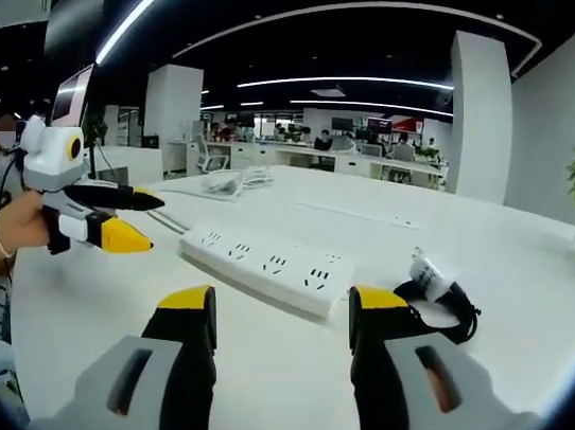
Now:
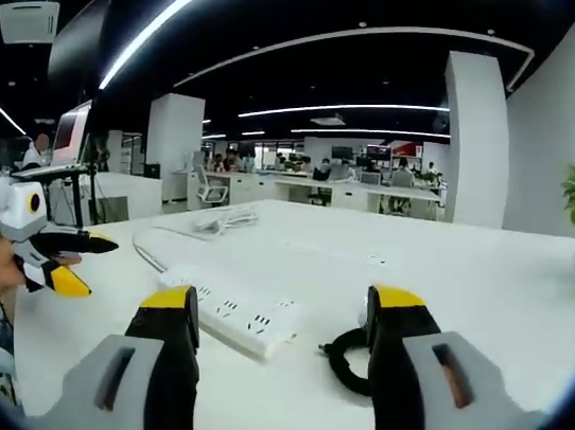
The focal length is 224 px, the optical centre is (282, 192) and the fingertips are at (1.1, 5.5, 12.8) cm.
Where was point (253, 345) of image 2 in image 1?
[309, 305]
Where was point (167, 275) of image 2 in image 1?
[191, 235]
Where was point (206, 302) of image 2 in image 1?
[247, 259]
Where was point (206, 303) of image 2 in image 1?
[247, 260]
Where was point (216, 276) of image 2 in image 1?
[246, 234]
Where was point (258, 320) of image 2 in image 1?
[315, 274]
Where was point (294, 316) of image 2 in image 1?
[348, 269]
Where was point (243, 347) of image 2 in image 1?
[298, 308]
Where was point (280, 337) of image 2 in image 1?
[340, 293]
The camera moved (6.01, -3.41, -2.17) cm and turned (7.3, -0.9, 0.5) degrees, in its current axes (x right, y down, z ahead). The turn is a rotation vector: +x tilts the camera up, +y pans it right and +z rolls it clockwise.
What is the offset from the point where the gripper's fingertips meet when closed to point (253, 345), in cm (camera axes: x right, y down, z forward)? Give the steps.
In image 1: (309, 305)
Lens distortion: too large to triangulate
Depth by eye ≈ 18.1 cm
Right of the camera ≈ -2.9 cm
Down from the camera ≈ 15.1 cm
From the fingertips = (right, down, depth) - fingertips = (-2.9, 15.1, 18.1) - (1.1, 5.5, 12.8) = (-4.0, 9.6, 5.3) cm
Between the fingers? no
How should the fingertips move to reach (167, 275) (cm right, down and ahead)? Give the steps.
In image 1: (191, 235)
Lens distortion: too large to triangulate
Depth by eye ≈ 28.4 cm
Right of the camera ≈ -17.1 cm
Down from the camera ≈ 12.4 cm
From the fingertips = (right, down, depth) - fingertips = (-17.1, 12.4, 28.4) - (1.1, 5.5, 12.8) = (-18.2, 6.9, 15.6) cm
Between the fingers? no
